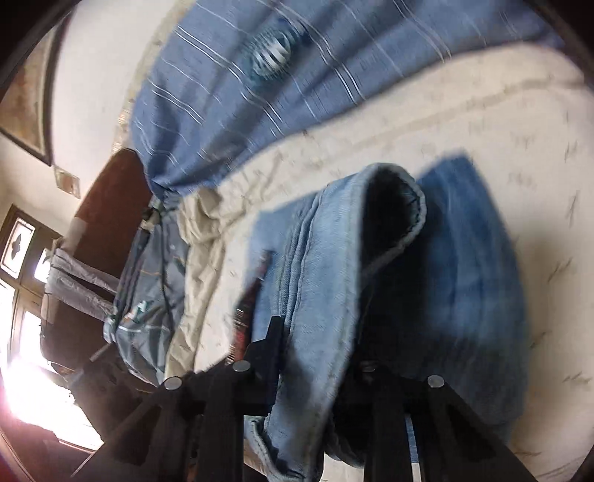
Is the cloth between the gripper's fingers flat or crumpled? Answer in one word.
Crumpled
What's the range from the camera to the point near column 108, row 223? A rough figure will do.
Somewhere near 68 centimetres.
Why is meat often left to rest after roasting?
Resting helps the meat keep its juices when it is cut.
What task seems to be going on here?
Handling or folding clothes on a bed
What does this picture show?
A black gripper holds a piece of blue denim-like cloth over a bed with a cream patterned cover, with more fabric lying around it.
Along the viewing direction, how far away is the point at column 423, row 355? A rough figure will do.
Roughly 11 centimetres.
